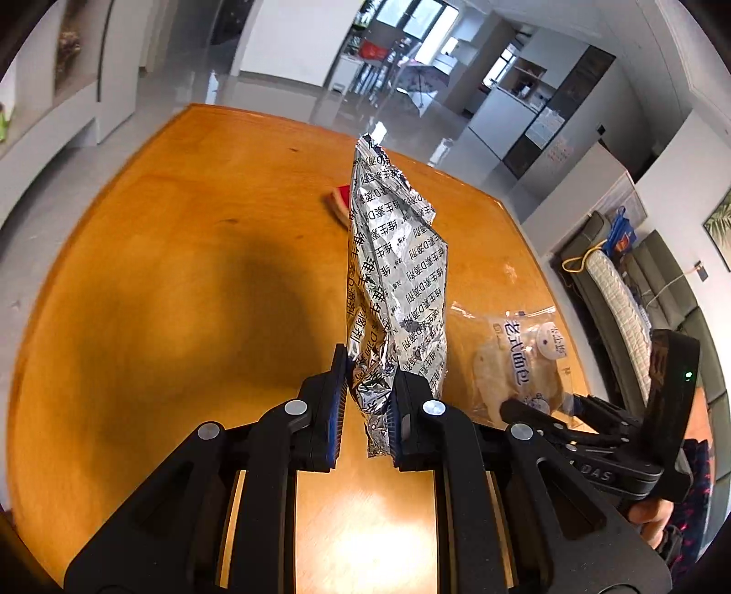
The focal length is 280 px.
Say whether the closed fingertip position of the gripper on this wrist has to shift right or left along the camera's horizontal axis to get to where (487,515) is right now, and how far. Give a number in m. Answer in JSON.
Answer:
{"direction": "right", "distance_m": 0.025}

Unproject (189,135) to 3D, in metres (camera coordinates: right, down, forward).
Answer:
(-0.257, -0.226, 0.303)

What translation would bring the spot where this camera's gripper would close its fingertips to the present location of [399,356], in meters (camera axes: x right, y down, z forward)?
(0.013, -0.009, -0.018)

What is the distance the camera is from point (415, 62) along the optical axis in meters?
2.818

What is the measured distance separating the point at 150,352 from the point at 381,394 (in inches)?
6.60

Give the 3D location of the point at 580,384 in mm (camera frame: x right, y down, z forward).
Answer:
(371, 160, 367)

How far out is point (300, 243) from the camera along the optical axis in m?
0.273

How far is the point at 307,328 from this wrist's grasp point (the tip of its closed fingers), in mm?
105

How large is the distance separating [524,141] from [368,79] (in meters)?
2.079

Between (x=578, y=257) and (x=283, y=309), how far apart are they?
1996mm

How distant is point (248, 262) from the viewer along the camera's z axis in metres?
0.235

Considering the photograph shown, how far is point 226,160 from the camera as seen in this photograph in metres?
0.302

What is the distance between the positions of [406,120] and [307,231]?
119.65 inches

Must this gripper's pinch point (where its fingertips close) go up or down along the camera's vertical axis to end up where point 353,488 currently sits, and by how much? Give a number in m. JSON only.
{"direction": "down", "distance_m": 0.103}

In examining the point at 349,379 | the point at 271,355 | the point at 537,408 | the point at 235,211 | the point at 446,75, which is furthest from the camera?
the point at 446,75

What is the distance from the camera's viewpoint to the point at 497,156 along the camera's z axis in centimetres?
326.8

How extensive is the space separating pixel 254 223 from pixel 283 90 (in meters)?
2.145

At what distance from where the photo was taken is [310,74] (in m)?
1.801

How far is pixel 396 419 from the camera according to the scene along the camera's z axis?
80 mm

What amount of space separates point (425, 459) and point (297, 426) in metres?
0.036

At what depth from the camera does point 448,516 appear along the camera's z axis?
0.043 meters

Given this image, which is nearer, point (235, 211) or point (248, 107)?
point (235, 211)

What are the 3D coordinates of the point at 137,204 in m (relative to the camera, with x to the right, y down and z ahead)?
(-0.238, -0.091, 0.210)

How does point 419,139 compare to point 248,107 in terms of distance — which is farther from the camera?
point 419,139

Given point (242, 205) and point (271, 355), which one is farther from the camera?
point (242, 205)

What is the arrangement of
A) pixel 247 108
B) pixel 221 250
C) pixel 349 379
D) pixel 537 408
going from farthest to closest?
pixel 247 108
pixel 221 250
pixel 537 408
pixel 349 379

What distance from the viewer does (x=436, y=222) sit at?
1.363 feet
